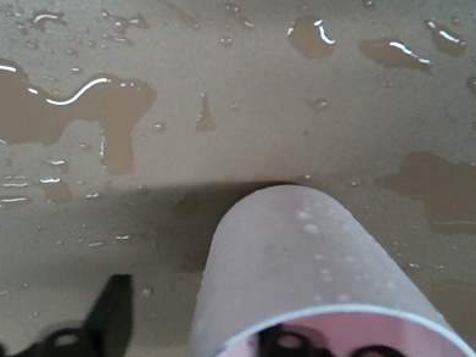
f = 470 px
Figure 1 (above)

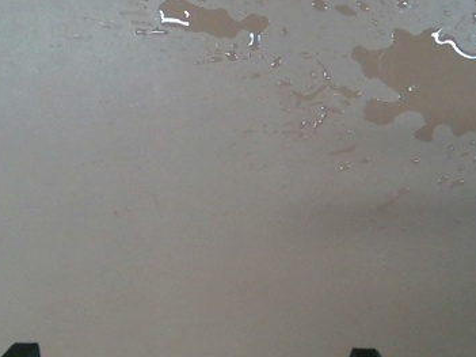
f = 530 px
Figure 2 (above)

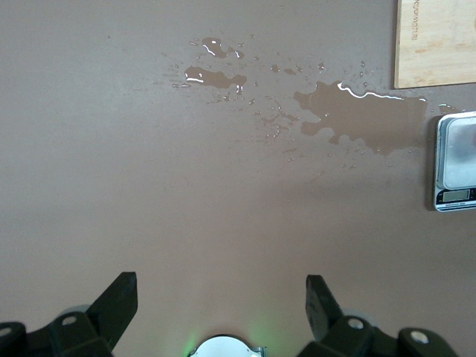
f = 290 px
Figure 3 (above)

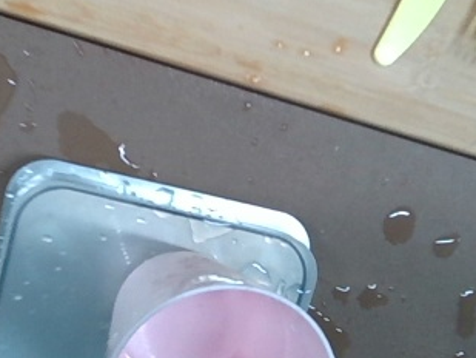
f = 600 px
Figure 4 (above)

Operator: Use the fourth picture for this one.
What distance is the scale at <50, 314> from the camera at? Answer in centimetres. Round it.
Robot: 26
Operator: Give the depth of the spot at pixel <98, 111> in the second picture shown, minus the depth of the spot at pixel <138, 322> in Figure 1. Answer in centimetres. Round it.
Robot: 39
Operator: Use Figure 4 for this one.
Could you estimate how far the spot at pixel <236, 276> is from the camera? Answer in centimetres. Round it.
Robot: 24
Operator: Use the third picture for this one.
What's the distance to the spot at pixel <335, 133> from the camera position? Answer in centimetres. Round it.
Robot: 59
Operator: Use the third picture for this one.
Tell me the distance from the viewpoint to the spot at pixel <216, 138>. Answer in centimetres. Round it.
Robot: 59
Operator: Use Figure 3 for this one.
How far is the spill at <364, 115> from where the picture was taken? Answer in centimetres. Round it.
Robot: 58
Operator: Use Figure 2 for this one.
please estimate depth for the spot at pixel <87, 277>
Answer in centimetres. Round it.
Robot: 64
